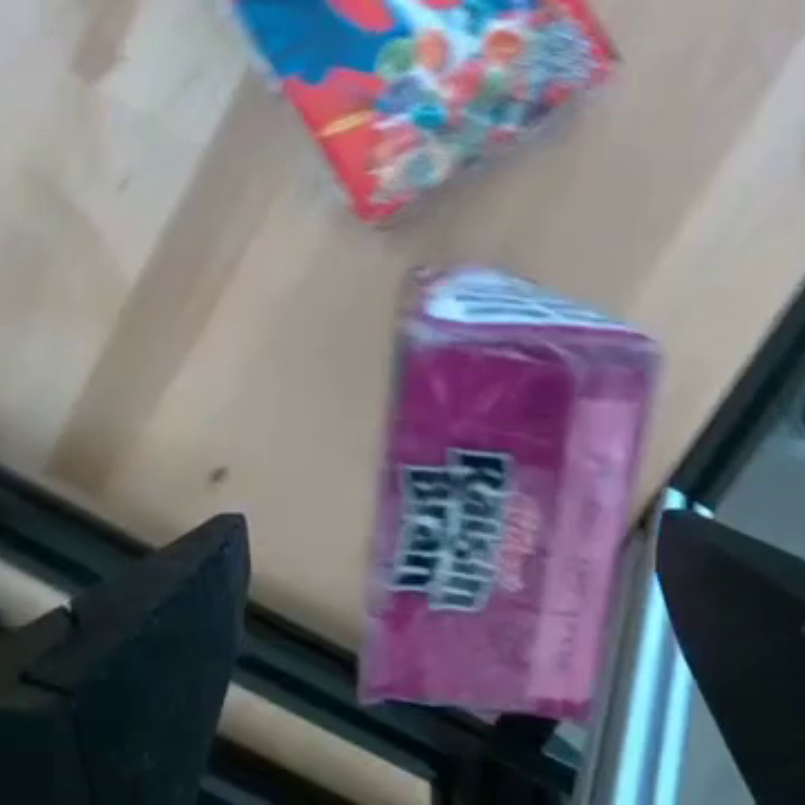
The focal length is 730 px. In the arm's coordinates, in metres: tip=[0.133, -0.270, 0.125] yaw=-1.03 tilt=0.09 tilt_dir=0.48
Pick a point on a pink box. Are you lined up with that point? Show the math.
Pink box: at (506, 515)
Going straight down, the gripper lands at: (443, 511)
Gap right in the picture ≈ 0.011 m
Gap up in the picture ≈ -0.001 m
Picture right, in the arm's axes = (cos(yaw), sin(yaw)) = (cos(-1.03), sin(-1.03)) = (0.515, -0.857)
Picture up, in the arm's axes = (-sin(yaw), cos(yaw)) = (0.857, 0.515)
Move = gap right · picture right + gap up · picture up = 0.011 · (0.515, -0.857) + (-0.001) · (0.857, 0.515) = (0.005, -0.010) m
New position = tip + move = (0.133, -0.270) + (0.005, -0.010) = (0.138, -0.280) m
Distance to move = √(0.005² + (-0.010)²) = 0.011 m
Lined up (within 0.02 m)? 0.011 < 0.02, so yes
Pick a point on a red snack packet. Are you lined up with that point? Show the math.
Red snack packet: at (423, 81)
Going straight down, the gripper lands at: (443, 511)
Gap right in the picture ≈ 0.001 m
Gap up in the picture ≈ 0.079 m
Picture right, in the arm's axes = (cos(yaw), sin(yaw)) = (cos(-1.03), sin(-1.03)) = (0.515, -0.857)
Picture up, in the arm's axes = (-sin(yaw), cos(yaw)) = (0.857, 0.515)
Move = gap right · picture right + gap up · picture up = 0.001 · (0.515, -0.857) + 0.079 · (0.857, 0.515) = (0.068, 0.040) m
New position = tip + move = (0.133, -0.270) + (0.068, 0.040) = (0.201, -0.230) m
Distance to move = √(0.068² + 0.040²) = 0.079 m
Lined up (within 0.02 m)? 0.079 ≥ 0.02, so no
